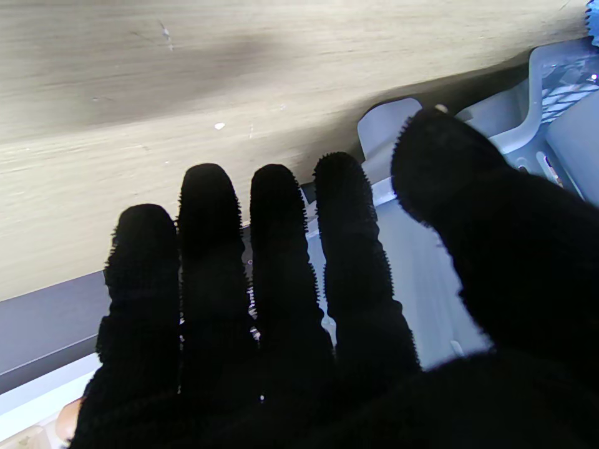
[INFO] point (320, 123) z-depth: 240 mm
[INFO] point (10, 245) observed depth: 229 mm
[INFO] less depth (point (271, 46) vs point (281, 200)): Point (281, 200)
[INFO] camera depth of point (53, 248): 273 mm
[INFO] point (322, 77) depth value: 179 mm
